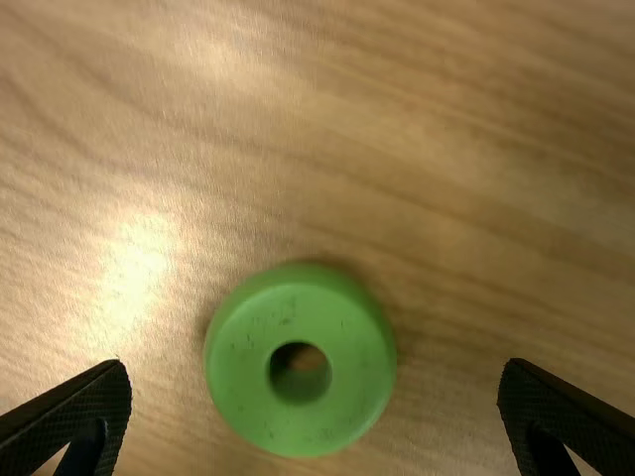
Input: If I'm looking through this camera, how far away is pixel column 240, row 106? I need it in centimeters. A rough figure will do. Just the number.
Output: 11
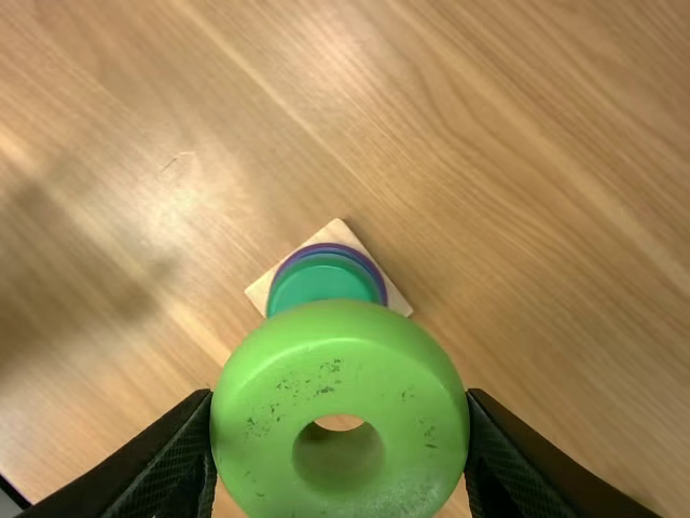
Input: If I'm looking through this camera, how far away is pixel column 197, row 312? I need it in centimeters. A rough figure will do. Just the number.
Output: 31
